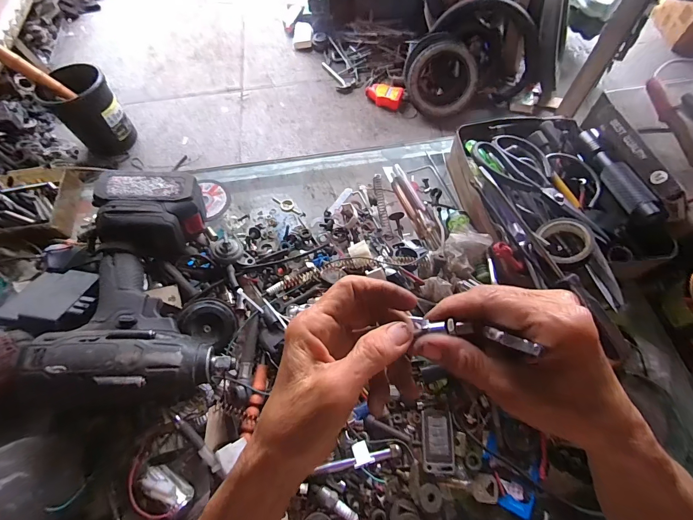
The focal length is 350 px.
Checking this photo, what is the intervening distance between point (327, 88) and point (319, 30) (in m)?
0.526

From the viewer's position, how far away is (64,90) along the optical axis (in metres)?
1.693

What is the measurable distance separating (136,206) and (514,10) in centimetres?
221.4

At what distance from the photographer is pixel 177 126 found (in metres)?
1.928

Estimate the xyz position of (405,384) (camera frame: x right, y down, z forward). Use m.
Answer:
(0.038, 0.080, 0.224)

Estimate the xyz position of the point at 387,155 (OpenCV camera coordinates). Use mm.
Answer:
(64, -165, 550)

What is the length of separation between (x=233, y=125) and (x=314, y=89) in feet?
1.781

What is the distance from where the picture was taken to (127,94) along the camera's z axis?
2045 millimetres

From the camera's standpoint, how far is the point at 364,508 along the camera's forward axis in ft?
1.097

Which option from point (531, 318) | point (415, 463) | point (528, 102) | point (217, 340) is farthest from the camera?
point (528, 102)

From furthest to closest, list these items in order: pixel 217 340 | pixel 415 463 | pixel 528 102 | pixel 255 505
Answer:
pixel 528 102 > pixel 217 340 > pixel 415 463 > pixel 255 505

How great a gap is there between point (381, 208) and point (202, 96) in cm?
201.9

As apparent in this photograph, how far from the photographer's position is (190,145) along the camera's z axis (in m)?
1.886

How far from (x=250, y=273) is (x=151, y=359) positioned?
159 millimetres

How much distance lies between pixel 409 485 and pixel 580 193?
0.406 metres

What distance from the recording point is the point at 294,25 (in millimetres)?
2406

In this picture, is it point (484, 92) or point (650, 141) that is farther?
point (484, 92)

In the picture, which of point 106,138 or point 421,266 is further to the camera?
point 106,138

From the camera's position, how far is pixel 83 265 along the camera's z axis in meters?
0.429

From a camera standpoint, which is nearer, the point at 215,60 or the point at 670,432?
the point at 670,432

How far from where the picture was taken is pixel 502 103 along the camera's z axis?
2.206 m

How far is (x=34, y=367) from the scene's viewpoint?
0.298 meters

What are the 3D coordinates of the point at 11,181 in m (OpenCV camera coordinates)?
(-0.470, -0.110, 0.488)
